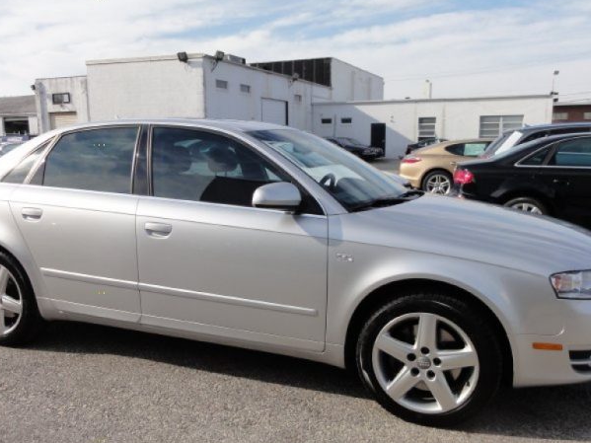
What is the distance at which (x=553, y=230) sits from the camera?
3.20 m

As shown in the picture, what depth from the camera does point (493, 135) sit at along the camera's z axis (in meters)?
33.6

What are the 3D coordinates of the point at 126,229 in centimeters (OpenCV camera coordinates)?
(-104, 5, 340)

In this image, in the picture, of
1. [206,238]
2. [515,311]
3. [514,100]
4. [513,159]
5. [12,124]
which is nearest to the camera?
[515,311]

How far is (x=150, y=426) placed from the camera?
285cm

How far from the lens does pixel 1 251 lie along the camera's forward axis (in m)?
3.84

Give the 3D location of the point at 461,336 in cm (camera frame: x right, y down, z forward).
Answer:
(83, 58, 276)

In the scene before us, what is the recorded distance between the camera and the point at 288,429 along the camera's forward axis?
111 inches

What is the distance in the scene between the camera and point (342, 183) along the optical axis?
341 cm

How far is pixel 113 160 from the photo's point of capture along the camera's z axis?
12.0ft

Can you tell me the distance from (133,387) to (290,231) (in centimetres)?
137

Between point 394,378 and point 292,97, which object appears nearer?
point 394,378

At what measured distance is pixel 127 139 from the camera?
368 centimetres

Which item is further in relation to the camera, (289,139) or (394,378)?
(289,139)

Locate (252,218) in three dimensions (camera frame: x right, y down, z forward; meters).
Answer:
(-0.25, -0.02, 3.14)

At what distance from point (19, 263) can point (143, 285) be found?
1054 mm

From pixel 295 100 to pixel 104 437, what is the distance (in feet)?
120

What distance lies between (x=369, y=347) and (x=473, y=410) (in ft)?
1.96

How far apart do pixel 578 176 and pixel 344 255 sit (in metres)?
5.24

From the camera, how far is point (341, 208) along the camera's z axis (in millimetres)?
3083

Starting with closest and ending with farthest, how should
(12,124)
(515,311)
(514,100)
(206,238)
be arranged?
1. (515,311)
2. (206,238)
3. (514,100)
4. (12,124)

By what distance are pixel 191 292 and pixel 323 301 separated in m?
0.82

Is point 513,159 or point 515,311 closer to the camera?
point 515,311
